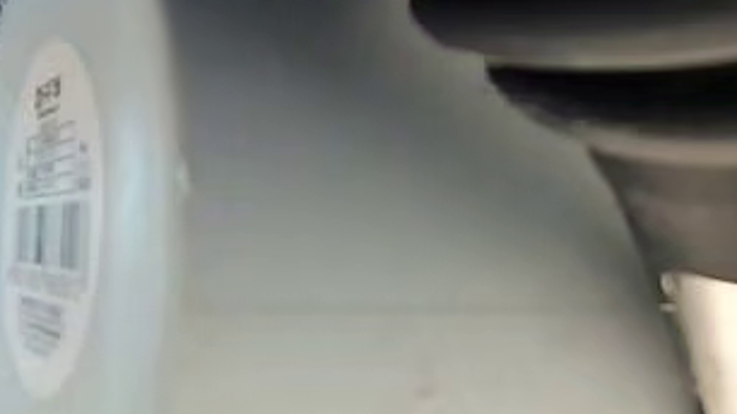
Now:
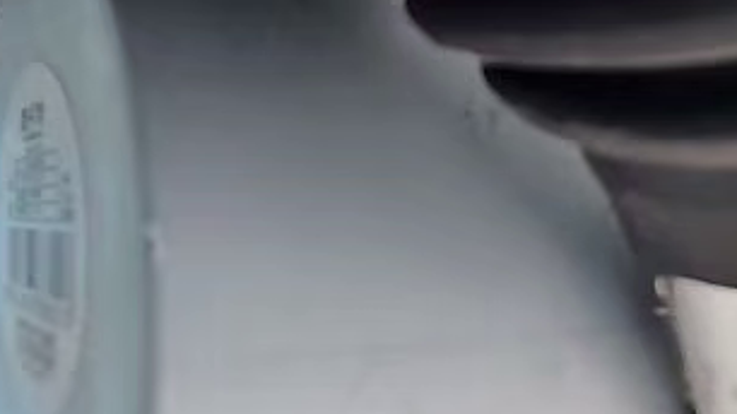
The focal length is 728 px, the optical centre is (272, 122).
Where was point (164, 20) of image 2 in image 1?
moved
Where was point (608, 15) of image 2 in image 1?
on the gripper
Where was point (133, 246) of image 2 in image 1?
moved
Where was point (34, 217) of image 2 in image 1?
moved
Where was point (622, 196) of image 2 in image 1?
on the gripper
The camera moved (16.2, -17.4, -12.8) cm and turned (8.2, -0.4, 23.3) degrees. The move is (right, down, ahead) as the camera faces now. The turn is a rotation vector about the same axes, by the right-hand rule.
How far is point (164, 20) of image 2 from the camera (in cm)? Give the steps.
Match in image 1: it moved, so can't triangulate
Depth ≈ 7.6 cm
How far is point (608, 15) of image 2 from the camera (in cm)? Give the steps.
Match in image 1: it moves with the camera, so can't triangulate
Depth ≈ 5.6 cm
